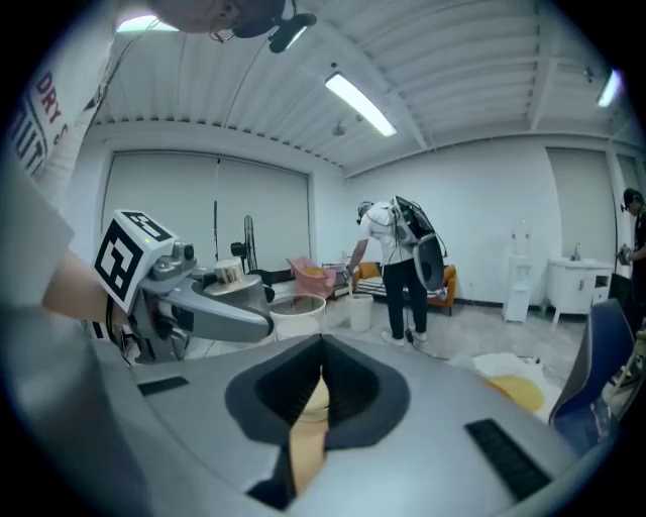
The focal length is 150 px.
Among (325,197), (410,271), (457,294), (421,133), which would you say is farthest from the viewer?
(325,197)

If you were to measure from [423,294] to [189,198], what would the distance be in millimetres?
3180

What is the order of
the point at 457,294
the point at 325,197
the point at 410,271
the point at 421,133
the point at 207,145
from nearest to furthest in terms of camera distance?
the point at 410,271, the point at 207,145, the point at 421,133, the point at 457,294, the point at 325,197

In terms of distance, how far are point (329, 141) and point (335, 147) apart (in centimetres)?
23.3

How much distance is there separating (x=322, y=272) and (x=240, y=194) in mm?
1917

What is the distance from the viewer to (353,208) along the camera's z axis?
357.0cm

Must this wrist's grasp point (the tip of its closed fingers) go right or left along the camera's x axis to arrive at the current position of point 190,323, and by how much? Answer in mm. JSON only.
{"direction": "left", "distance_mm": 103}

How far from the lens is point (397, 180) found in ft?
9.019

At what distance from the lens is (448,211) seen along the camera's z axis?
7.059 feet

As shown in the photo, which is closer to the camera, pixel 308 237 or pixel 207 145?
pixel 207 145

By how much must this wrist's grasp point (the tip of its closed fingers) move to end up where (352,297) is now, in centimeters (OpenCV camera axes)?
(32.6, 41.9, 168.6)

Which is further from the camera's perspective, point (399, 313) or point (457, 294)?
point (457, 294)

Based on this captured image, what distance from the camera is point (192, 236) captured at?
177.8 cm

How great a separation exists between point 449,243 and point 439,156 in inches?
63.87

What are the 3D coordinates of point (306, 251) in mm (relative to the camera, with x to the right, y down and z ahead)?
(-423, -136, 3178)

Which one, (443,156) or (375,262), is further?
(375,262)

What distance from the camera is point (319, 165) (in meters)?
2.976

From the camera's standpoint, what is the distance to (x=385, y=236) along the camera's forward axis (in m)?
1.257

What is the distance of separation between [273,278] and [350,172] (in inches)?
116.32

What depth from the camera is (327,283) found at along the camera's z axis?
239.6cm

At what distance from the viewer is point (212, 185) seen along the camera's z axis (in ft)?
6.229

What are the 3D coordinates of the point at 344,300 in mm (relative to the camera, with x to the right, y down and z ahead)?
(349, 804, 2835)

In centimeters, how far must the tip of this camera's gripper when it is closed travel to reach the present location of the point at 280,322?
137.1

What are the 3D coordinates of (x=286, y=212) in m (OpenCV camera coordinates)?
(-0.780, -0.889, 2.828)

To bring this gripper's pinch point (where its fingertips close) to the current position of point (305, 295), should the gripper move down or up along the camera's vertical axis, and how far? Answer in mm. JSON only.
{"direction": "down", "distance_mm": 395}

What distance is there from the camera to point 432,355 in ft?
3.635

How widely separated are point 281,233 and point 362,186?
85.73 inches
